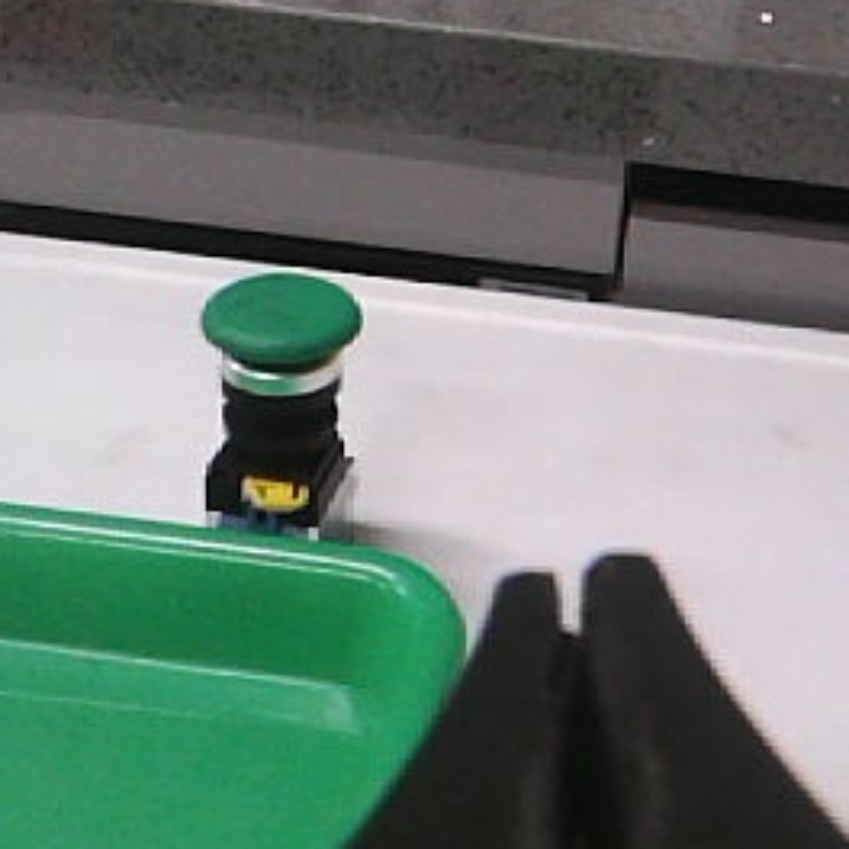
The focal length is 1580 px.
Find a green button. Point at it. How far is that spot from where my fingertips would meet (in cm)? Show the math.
Where the fingertips would meet: at (602, 686), depth ≈ 11.7 cm
Green button: at (274, 319), depth ≈ 37.7 cm
Forward = object depth - fingertip depth = 37.7 - 11.7 = 26.0 cm
Right of the fingertips ≈ -7.1 cm
Down from the fingertips ≈ -1.6 cm
Total distance = √(forward² + right² + down²) = √(26.0² + (-7.1)² + (-1.6)²) = 27.0 cm
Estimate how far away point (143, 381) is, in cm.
48.9
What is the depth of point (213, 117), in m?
0.545
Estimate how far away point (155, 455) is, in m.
0.455
